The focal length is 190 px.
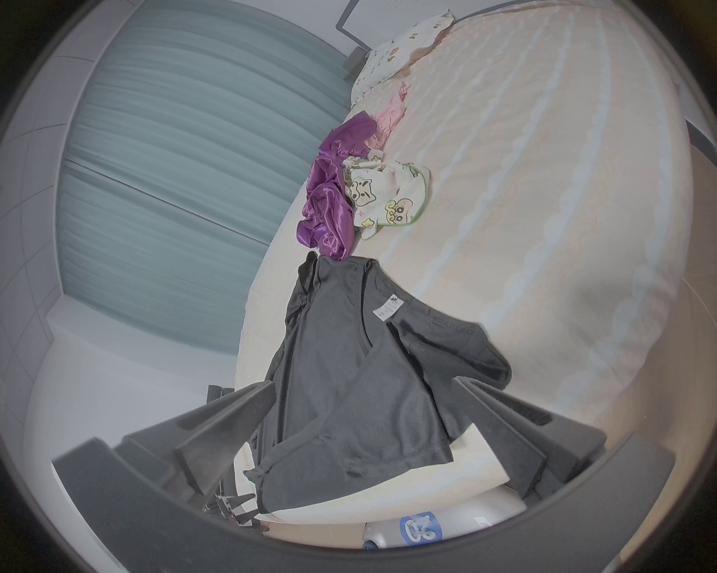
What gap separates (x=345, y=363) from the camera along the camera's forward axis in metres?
0.23

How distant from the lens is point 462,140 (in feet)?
0.66

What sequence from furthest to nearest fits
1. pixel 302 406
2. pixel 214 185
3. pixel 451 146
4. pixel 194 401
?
pixel 194 401, pixel 214 185, pixel 302 406, pixel 451 146

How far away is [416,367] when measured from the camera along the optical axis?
0.491ft

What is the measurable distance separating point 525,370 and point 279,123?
179.3cm

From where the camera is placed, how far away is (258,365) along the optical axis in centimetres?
56.5

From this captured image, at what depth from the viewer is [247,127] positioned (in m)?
1.05

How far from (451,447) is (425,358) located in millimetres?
76

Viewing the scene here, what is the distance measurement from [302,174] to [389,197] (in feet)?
4.83

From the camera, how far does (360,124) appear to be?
0.36 m

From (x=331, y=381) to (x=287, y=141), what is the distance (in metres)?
1.67

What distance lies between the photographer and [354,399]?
0.616 feet

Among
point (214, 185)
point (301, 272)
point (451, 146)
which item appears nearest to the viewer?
point (451, 146)

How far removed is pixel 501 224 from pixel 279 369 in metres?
0.46

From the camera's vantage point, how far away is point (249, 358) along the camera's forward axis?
2.316ft

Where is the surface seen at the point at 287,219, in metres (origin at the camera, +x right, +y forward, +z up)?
(-0.427, 1.094, 0.401)

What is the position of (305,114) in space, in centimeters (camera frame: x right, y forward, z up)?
(-40.6, 115.3, 132.6)

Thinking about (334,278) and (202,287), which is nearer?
(334,278)

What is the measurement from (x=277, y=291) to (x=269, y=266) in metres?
0.41

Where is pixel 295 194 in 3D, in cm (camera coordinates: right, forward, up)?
(-52.1, 148.2, 76.3)

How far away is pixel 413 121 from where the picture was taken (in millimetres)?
320

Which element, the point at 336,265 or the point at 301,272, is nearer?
the point at 336,265

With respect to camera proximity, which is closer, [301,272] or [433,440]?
[433,440]
